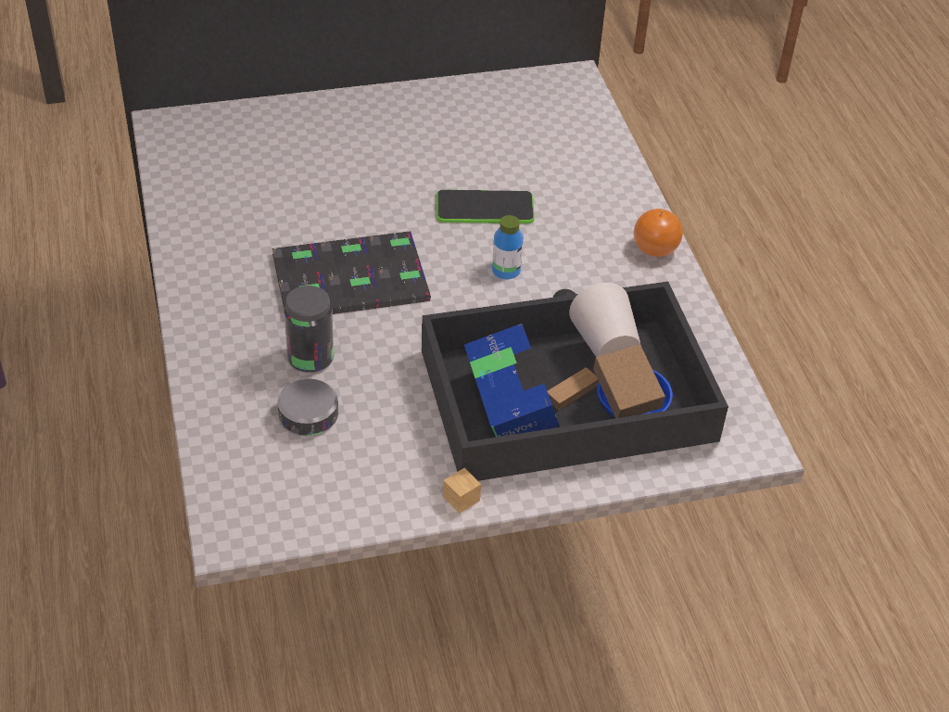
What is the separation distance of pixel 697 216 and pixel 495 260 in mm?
1222

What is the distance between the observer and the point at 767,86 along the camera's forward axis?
377.8cm

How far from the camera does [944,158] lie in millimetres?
3595

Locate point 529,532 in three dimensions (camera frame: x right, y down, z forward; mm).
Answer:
(103, 331, 2749)

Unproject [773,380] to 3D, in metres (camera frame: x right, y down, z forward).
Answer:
(0.621, 0.051, 3.048)

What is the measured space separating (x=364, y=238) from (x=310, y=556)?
2.025 feet

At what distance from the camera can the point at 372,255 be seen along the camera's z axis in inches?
91.40

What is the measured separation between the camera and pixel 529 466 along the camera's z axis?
6.661 feet

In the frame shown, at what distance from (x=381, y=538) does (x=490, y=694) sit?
66.5 cm

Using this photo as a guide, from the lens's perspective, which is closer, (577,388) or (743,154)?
(577,388)

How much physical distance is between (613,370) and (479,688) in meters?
0.735

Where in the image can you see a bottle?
[508,248]

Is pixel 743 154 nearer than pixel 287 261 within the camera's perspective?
No

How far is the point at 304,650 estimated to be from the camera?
2.551 metres

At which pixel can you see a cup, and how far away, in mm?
(604, 318), 2109 mm

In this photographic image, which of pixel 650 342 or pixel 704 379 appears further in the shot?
pixel 650 342

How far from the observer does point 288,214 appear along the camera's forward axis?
2401mm

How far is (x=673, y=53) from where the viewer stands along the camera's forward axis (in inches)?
152.22

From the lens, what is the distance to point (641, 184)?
8.175ft
